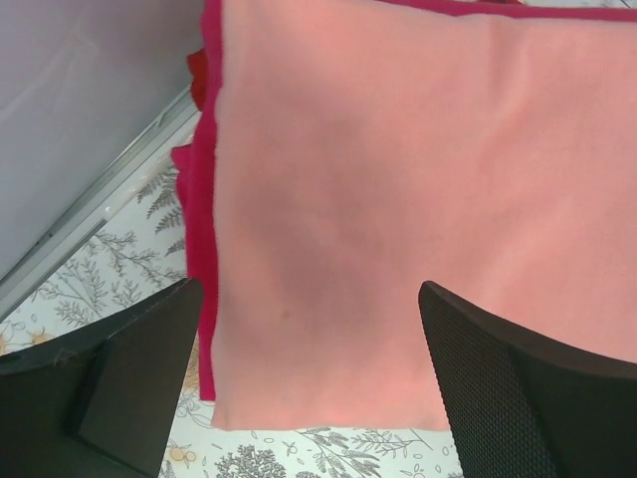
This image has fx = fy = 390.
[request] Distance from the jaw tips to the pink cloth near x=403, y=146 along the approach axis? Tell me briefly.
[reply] The approach depth from the fingertips to the pink cloth near x=403, y=146 is about 0.079 metres.
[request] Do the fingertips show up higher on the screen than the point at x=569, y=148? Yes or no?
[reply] No.
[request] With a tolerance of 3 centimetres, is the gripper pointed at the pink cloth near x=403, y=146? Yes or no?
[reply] no
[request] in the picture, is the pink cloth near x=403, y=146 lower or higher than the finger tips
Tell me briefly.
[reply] The pink cloth near x=403, y=146 is higher in the picture.
